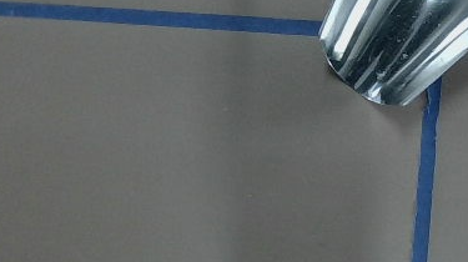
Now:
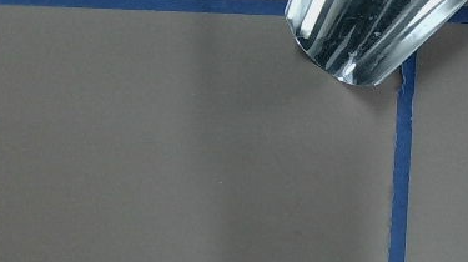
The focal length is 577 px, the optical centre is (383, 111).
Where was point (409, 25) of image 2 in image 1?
[438, 49]
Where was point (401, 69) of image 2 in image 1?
[427, 90]
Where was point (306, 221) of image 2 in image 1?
[331, 234]
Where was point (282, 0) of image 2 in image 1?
[315, 21]
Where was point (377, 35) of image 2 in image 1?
[405, 57]
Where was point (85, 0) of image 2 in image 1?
[124, 16]
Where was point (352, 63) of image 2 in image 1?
[380, 83]
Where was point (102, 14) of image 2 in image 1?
[140, 30]
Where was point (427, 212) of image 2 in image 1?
[449, 228]
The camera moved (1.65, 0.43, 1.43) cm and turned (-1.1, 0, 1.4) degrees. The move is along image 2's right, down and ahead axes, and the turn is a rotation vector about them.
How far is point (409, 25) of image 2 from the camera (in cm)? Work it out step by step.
Same point in image 1: (438, 49)
Lens distortion: small
Without the rotation = (438, 49) rotated by (1.1, 0, -1.4) degrees = (436, 36)
Parallax in x = 436 - 409 = 27 px
Pixels from centre = 436 - 383 = 53 px
Depth = (focal length * move right - pixels from centre * move ahead) / parallax = (577 * 1.65 - 53 * 1.43) / 27 = (952.05 - 75.79) / 27 = 876.26 / 27 = 32.5 cm
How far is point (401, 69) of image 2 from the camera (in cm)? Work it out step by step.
Same point in image 1: (427, 90)
Lens distortion: small
Without the rotation = (427, 90) rotated by (1.1, 0, -1.4) degrees = (426, 78)
Parallax in x = 426 - 401 = 25 px
Pixels from centre = 426 - 383 = 43 px
Depth = (focal length * move right - pixels from centre * move ahead) / parallax = (577 * 1.65 - 43 * 1.43) / 25 = (952.05 - 61.49) / 25 = 890.56 / 25 = 35.6 cm
